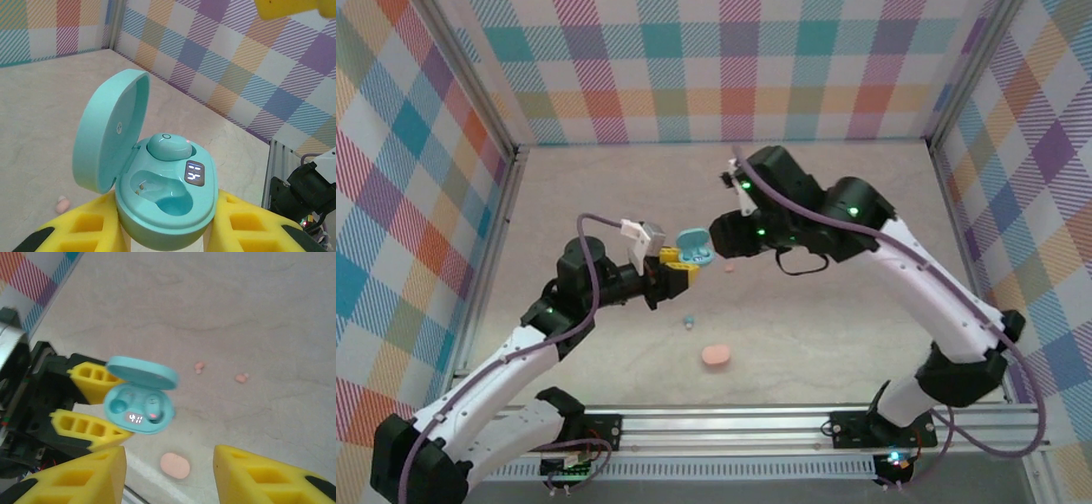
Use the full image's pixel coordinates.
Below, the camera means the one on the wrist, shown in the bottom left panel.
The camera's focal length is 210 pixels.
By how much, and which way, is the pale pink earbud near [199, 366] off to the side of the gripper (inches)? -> right by 2.7 in
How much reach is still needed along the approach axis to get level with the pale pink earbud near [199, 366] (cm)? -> roughly 33.4 cm
